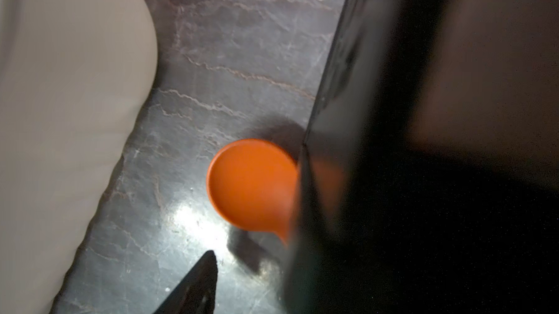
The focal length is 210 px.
the orange spoon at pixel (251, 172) lateral side vs the fingertips:
Left
